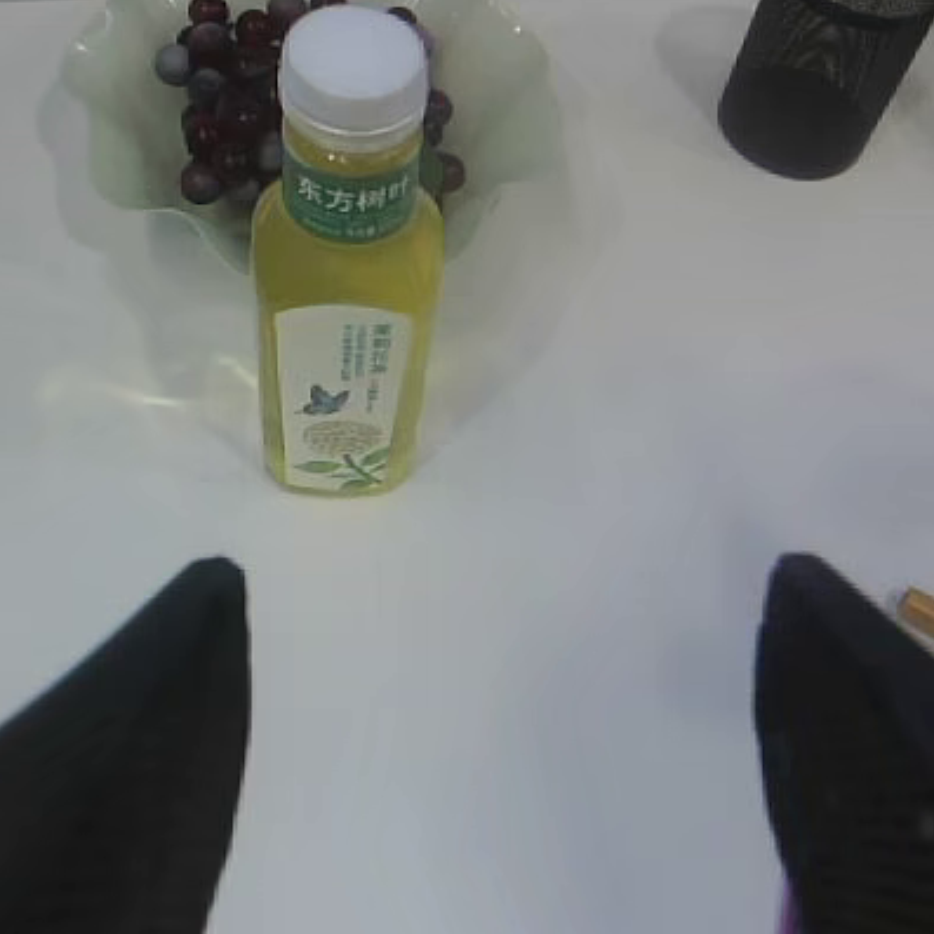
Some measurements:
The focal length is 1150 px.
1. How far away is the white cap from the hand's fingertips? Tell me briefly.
The white cap sits 215 mm from the gripper's fingertips.
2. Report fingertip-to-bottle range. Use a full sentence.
The straight-line distance between the gripper tips and the bottle is 240 mm.
